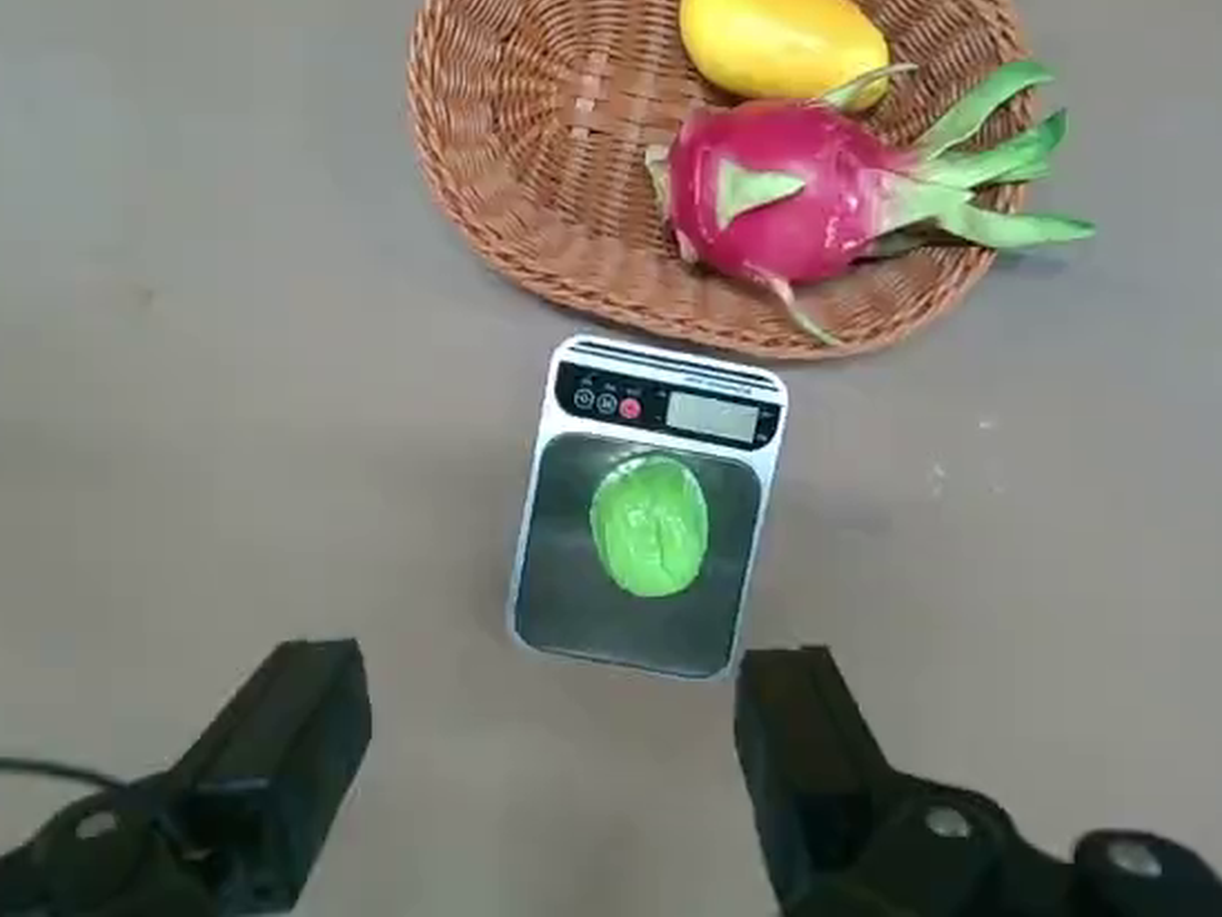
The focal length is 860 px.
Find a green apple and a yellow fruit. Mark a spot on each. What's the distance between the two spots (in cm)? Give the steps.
Green apple: pixel (651, 521), depth ≈ 45.5 cm
Yellow fruit: pixel (777, 41), depth ≈ 45.7 cm
Difference across the image ≈ 26.5 cm
Depth difference = 45.7 − 45.5 = 0.2 cm
Total distance = √(difference across the image² + depth difference²) = √(26.5² + 0.2²) = 26.5 cm
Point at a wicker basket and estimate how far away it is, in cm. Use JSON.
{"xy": [544, 83], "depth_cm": 52.1}
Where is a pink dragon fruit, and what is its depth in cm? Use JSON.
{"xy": [789, 192], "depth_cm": 40.1}
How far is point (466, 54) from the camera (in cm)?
49.4
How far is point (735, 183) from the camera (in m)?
0.41
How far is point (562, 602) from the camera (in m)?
0.54
